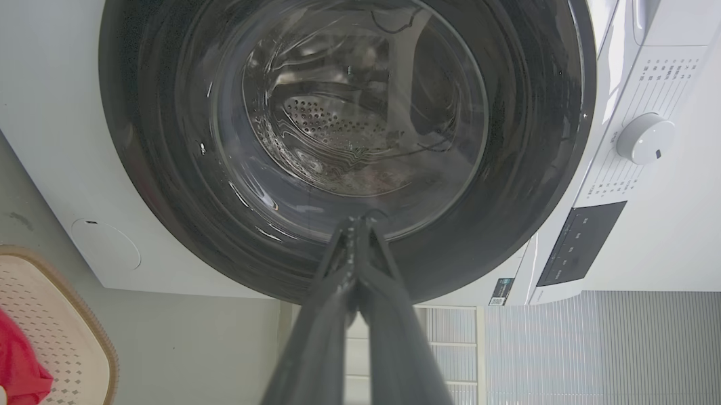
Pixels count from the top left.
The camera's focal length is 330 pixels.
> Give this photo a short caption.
Gripper facing a washing machine
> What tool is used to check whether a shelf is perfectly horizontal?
A spirit level
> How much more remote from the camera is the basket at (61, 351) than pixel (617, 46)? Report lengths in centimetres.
12.6 centimetres
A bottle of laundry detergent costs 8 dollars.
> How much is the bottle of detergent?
8 dollars
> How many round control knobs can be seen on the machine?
There is one round knob.
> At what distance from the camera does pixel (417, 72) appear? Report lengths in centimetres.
38.6 centimetres
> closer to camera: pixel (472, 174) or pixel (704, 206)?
Pixel (472, 174)
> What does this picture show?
A gripper points at the round door of a white front-loading washing machine, with a basket holding something red off to one side.
